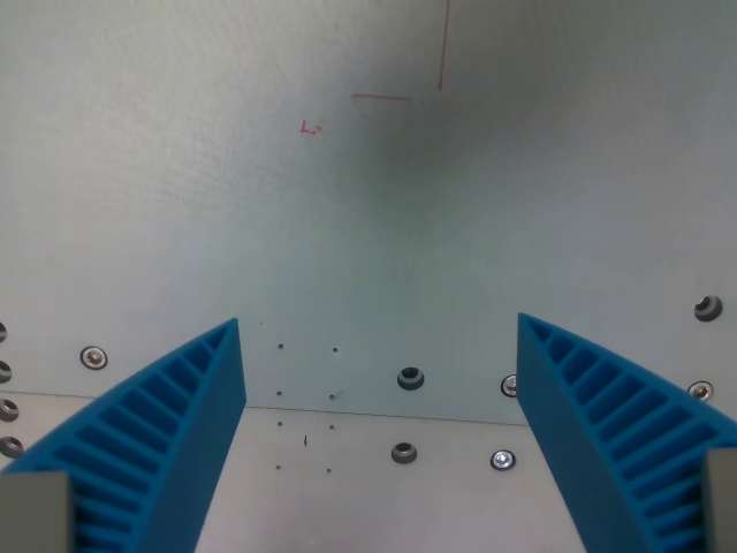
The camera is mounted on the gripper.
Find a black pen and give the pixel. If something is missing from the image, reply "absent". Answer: absent
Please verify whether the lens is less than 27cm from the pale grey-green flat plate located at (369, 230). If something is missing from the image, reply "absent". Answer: Nope.
